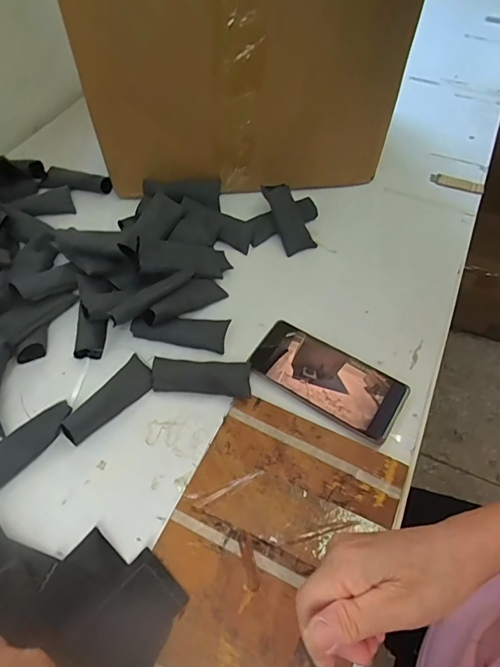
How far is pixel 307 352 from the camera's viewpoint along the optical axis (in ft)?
1.60

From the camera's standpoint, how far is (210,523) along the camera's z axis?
387mm

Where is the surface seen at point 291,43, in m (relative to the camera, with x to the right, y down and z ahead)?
(0.052, -0.362, 0.556)

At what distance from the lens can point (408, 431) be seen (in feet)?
1.47

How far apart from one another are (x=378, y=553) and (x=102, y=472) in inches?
10.71

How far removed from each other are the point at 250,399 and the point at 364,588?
8.81 inches

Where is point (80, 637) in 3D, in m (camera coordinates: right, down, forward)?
(-0.127, 0.228, 0.333)

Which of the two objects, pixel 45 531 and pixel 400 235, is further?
pixel 400 235

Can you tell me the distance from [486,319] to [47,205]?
3.914ft

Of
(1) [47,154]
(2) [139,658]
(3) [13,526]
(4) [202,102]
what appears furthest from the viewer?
(1) [47,154]

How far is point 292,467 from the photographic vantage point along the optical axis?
416 millimetres

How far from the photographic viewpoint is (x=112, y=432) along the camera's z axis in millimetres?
446

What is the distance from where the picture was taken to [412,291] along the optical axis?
0.58 meters

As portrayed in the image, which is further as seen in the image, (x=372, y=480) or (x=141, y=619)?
(x=372, y=480)

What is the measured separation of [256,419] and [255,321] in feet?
0.42

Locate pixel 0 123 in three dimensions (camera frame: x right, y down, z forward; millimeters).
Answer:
(-370, -311, 659)

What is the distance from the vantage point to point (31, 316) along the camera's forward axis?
485 mm

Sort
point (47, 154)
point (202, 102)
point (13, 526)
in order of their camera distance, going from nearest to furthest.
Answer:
point (13, 526), point (202, 102), point (47, 154)

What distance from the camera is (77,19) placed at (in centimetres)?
46.2

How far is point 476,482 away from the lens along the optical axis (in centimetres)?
116.3

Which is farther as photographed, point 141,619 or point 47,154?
point 47,154

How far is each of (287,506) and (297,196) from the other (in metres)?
0.40

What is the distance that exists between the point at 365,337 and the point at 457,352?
1.00m
